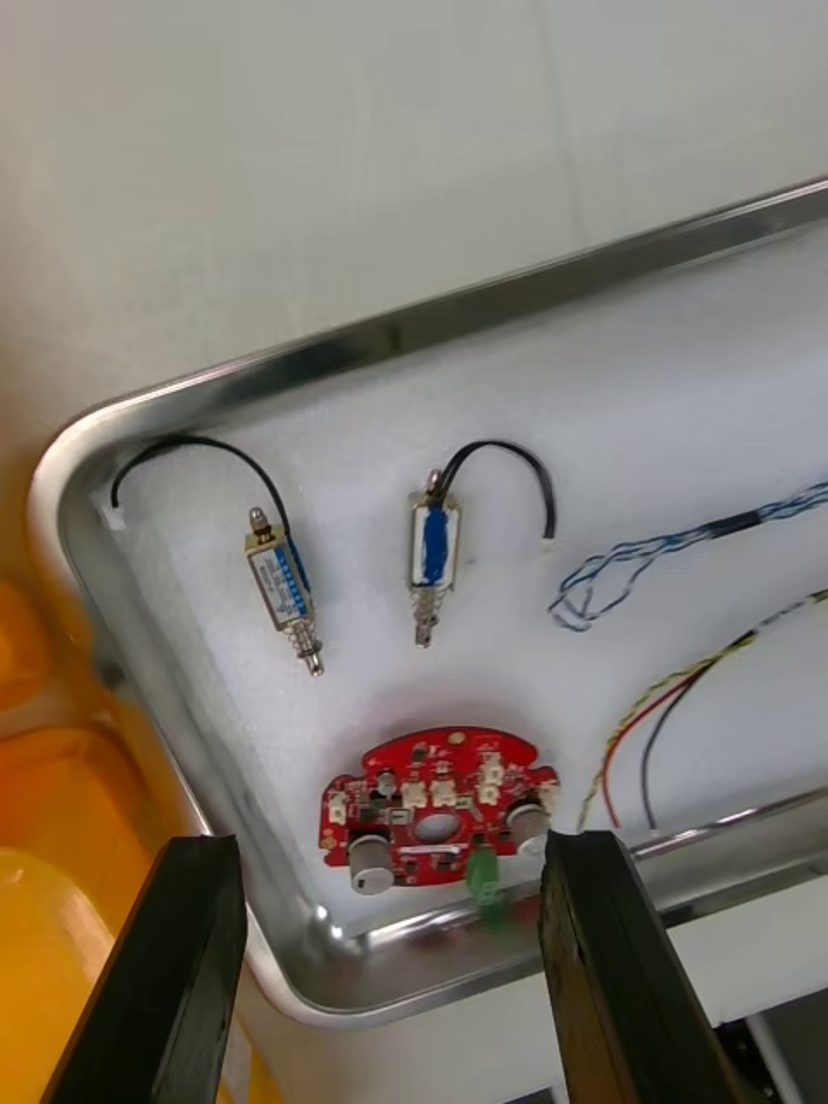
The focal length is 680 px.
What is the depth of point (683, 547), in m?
0.25
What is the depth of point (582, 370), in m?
0.22
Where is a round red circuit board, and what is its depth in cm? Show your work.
Position in the image: (430, 802)
Opposite edges: (321, 806), (551, 806)
Size in pixels = 551 − 321 = 230 px
Physical size ≈ 8.8 cm
Depth = focal length × physical size / size in pixels = 680 × 8.8 / 230 = 26.0 cm
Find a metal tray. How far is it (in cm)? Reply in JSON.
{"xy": [294, 949], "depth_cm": 26.2}
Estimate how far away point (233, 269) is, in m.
0.20
